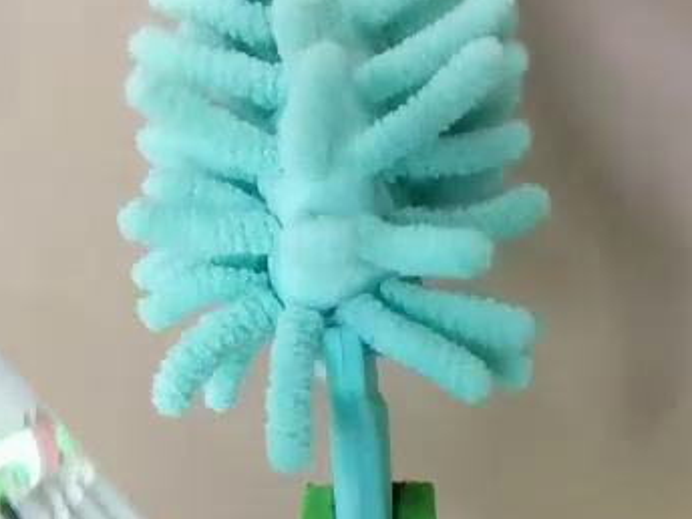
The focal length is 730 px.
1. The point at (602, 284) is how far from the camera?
24.0 cm
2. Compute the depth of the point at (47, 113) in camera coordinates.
32.8 cm
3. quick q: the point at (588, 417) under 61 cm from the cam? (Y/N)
Y
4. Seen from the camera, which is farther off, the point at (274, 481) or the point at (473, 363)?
the point at (274, 481)
